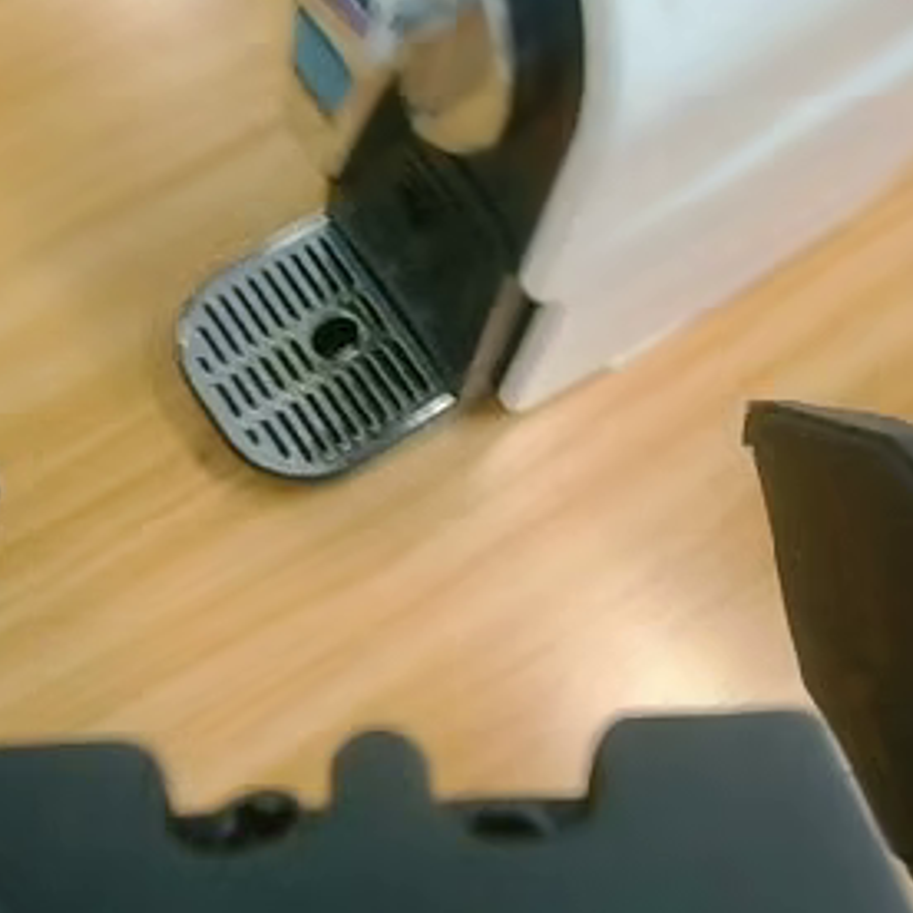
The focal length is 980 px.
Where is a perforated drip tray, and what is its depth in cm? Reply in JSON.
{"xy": [302, 365], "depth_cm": 33.7}
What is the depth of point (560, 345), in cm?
30.0
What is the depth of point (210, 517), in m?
0.346
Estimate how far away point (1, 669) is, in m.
0.329
